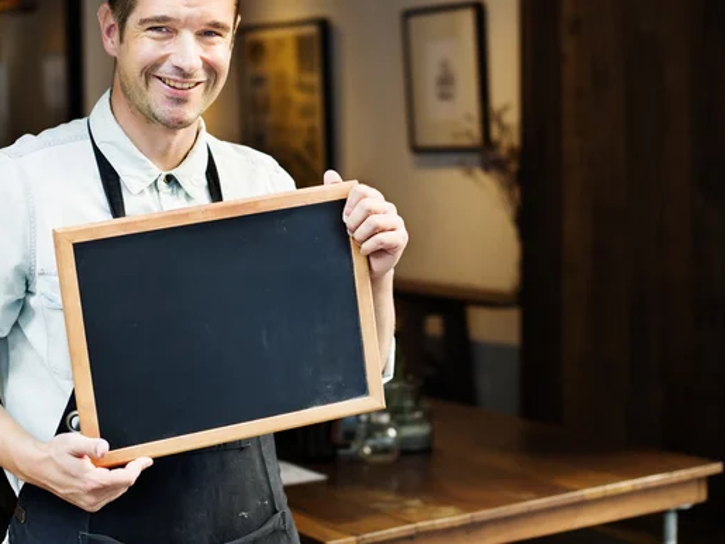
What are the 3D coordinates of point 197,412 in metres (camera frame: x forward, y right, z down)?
(1.81, -0.22, 0.19)

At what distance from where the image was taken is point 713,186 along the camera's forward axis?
4760 mm

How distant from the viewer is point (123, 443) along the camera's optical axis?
68.7 inches

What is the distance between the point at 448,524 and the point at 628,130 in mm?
2722

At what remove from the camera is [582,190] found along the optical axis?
5.39 m

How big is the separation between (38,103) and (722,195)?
10.5ft

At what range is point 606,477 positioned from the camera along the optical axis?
308 cm

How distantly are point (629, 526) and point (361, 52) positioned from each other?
2657 mm

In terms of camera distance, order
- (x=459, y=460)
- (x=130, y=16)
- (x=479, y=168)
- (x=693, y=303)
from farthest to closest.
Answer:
(x=479, y=168) > (x=693, y=303) > (x=459, y=460) > (x=130, y=16)

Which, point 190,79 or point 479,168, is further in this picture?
point 479,168

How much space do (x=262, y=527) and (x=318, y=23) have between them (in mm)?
4981

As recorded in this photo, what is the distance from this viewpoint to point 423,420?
11.1 feet

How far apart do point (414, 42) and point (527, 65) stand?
711 mm

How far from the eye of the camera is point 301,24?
22.2 feet

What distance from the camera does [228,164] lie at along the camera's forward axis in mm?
2047

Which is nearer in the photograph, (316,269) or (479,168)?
(316,269)

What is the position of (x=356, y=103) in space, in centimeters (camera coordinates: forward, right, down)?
(657, -3, -81)

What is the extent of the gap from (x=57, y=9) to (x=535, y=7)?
7.39 feet

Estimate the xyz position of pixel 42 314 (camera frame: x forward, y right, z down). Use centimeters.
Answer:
(183, -43, 6)

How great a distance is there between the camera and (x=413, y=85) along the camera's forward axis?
6.21 metres

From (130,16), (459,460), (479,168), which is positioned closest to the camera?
(130,16)

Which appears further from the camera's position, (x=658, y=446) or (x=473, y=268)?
(x=473, y=268)

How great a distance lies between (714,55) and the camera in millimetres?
4717
